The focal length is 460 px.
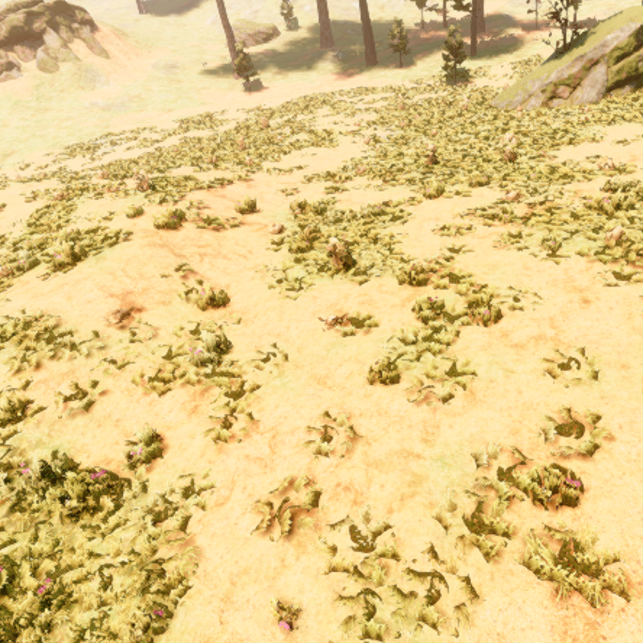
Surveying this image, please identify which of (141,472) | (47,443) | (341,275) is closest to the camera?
(141,472)

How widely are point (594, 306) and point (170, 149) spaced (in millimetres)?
26273

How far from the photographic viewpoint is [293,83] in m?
40.8

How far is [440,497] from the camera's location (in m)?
5.30

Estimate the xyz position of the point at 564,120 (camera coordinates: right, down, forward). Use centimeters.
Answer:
(962, -793, 1768)

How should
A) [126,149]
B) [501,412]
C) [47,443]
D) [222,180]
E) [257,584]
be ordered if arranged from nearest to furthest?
[257,584]
[501,412]
[47,443]
[222,180]
[126,149]

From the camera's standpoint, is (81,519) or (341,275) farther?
(341,275)

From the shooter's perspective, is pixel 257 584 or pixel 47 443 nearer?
pixel 257 584

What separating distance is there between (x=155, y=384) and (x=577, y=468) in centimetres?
638

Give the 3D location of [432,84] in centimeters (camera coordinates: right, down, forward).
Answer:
(803, -1703, 3268)

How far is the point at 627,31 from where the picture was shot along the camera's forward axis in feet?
60.3

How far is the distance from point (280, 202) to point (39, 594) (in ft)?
40.7

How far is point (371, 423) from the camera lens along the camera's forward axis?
254 inches

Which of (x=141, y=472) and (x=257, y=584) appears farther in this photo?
(x=141, y=472)

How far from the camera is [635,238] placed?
8.81 meters

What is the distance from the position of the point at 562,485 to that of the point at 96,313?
28.0ft

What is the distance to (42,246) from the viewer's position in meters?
12.2

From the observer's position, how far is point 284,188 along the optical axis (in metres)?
16.4

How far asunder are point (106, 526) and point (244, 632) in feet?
7.75

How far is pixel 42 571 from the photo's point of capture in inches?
221

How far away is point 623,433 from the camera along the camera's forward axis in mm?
5376

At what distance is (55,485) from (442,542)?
207 inches

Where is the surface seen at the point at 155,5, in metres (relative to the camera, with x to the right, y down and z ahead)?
(-26.29, -50.66, 75.15)
